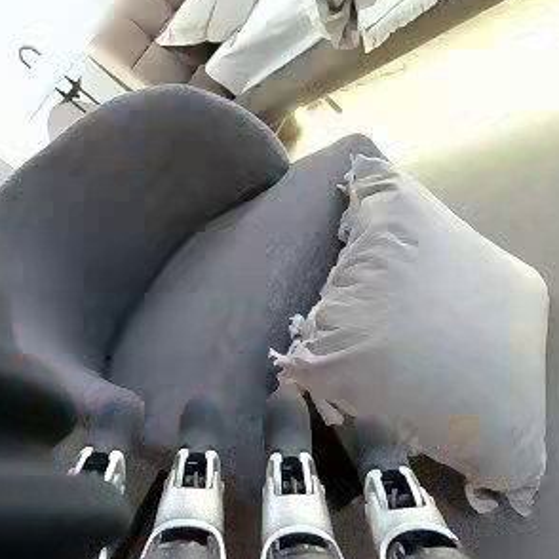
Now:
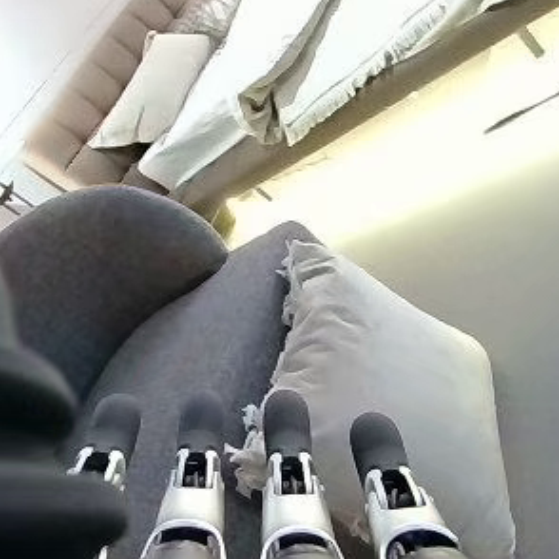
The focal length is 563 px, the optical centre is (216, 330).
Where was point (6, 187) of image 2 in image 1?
[74, 82]
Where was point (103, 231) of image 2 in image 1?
[165, 133]
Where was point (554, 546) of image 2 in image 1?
out of view
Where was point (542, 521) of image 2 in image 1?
out of view
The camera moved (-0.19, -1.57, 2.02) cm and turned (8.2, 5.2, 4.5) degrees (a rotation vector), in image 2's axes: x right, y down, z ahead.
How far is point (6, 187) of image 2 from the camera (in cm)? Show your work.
Match in image 1: (74, 82)
Lens distortion: small
Corrected for the turn = (74, 82) rotated by (-8.2, -5.2, -4.5) degrees = (11, 181)
Shift in y = 181 - 187 = -6 px, too small to triangulate
Depth by eye ≈ 231.7 cm
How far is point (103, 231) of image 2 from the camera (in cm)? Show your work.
Match in image 1: (165, 133)
Lens distortion: small
Corrected for the turn = (165, 133) rotated by (-8.2, -5.2, -4.5) degrees = (104, 224)
Shift in y = 224 - 231 = -7 px, too small to triangulate
Depth by eye ≈ 117.2 cm
